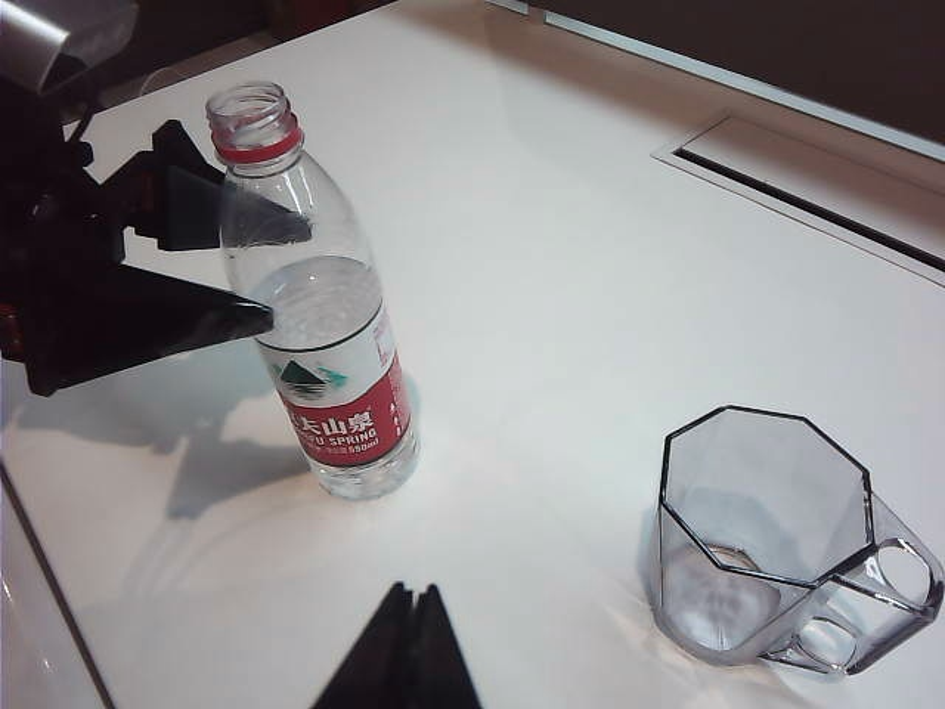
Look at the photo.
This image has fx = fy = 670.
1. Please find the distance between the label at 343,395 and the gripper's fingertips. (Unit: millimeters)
Roughly 218 millimeters.
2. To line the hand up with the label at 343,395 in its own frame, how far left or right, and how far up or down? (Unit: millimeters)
Left 58 millimeters / down 95 millimeters.
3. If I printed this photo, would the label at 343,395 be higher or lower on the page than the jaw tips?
Higher.
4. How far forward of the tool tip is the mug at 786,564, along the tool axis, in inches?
Roughly 6.2 inches.
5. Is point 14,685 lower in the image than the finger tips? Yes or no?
Yes.
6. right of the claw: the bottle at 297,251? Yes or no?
No.
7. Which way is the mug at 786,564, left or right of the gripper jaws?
Right.
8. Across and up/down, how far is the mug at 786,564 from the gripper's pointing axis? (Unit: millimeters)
Right 148 millimeters / down 168 millimeters.
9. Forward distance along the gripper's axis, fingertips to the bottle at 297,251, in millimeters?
Roughly 175 millimeters.
